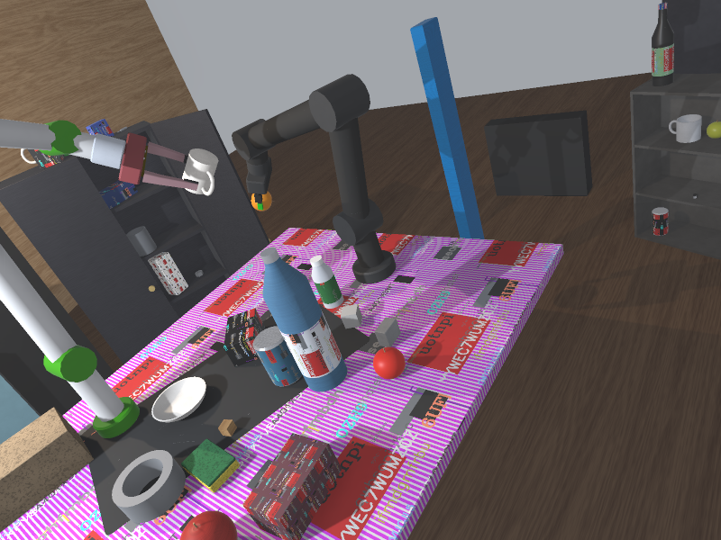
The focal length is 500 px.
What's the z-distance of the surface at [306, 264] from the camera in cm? 147.2
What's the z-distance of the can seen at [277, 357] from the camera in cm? 100.4
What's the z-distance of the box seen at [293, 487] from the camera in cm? 74.9
